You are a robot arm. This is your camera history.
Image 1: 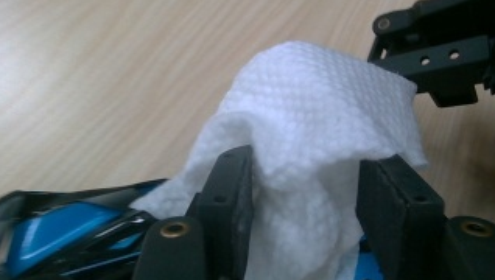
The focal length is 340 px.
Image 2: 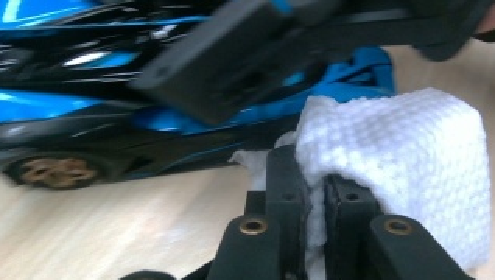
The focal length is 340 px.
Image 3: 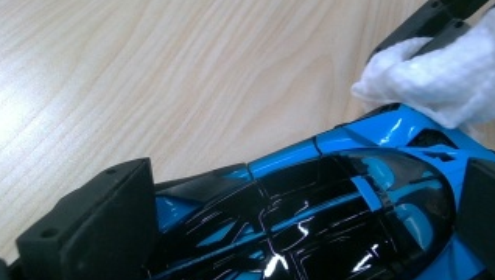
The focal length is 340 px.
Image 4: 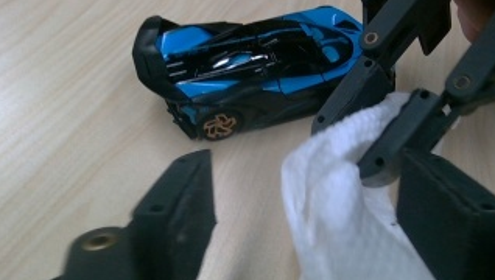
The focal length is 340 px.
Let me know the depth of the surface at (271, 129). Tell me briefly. 185 mm.
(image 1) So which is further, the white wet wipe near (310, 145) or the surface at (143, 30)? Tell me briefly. The surface at (143, 30) is the more distant one.
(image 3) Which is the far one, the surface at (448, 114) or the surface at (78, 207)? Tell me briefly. The surface at (448, 114) is further.
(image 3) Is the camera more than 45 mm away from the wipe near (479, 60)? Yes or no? yes
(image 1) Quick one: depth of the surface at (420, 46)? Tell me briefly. 135 mm or so.
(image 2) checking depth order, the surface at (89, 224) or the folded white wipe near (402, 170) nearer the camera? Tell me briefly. The folded white wipe near (402, 170), I think.
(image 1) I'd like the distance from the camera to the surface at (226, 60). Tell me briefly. The camera is 208 mm from the surface at (226, 60).
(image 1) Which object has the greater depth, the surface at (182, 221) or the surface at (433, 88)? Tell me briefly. The surface at (433, 88) lies farther out.
